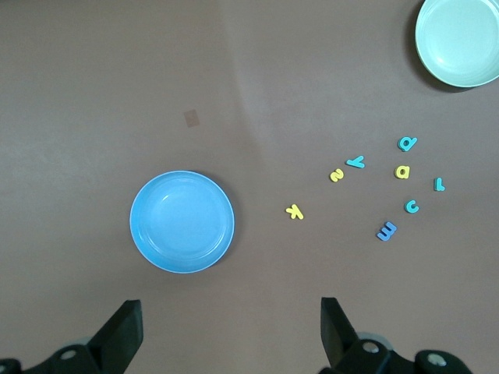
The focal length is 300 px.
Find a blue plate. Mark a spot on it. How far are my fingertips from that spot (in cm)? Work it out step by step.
Where the fingertips would meet: at (232, 304), depth ≈ 16.4 cm
Blue plate: at (182, 213), depth ≈ 58.8 cm
Ahead = object depth − fingertip depth = 58.8 − 16.4 = 42.4 cm
Right of the fingertips ≈ -12.4 cm
Down from the fingertips ≈ -1.7 cm
Straight-line distance = √(ahead² + right² + down²) = √(42.4² + (-12.4)² + (-1.7)²) = 44.2 cm
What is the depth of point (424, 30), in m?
0.551
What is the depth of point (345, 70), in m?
0.566
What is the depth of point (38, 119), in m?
0.568
